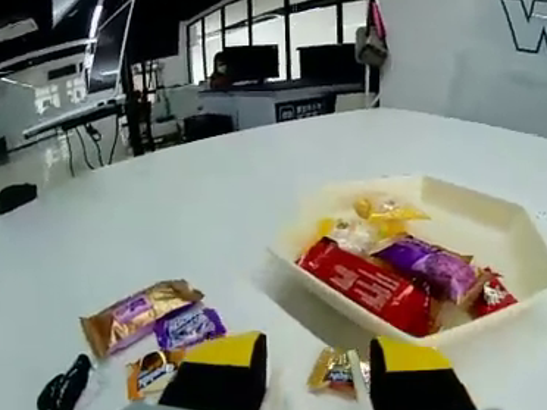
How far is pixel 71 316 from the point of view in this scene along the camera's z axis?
0.190 m

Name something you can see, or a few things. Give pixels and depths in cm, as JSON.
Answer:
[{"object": "small gold-wrapped candy", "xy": [335, 369], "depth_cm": 14.0}]

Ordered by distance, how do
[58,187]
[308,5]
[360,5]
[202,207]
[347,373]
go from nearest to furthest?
[347,373], [202,207], [58,187], [360,5], [308,5]

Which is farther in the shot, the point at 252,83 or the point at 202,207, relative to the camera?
the point at 252,83

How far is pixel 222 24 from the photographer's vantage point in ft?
15.351

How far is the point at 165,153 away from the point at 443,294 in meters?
0.587

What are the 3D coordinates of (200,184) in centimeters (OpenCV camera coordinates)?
(-10.1, -2.8, 42.2)

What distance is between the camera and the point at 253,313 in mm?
193

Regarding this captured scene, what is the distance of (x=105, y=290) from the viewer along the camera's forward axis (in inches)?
8.69

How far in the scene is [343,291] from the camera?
6.73 inches

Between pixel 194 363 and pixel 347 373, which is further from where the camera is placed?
pixel 347 373

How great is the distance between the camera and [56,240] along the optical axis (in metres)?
0.301

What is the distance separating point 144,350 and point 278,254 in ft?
0.348

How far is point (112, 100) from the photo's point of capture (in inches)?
23.39

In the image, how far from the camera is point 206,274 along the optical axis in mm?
237

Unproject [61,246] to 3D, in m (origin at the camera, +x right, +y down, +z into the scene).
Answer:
(-0.242, 0.047, 0.288)

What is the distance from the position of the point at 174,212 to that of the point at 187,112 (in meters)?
4.554

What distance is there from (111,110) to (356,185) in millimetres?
635
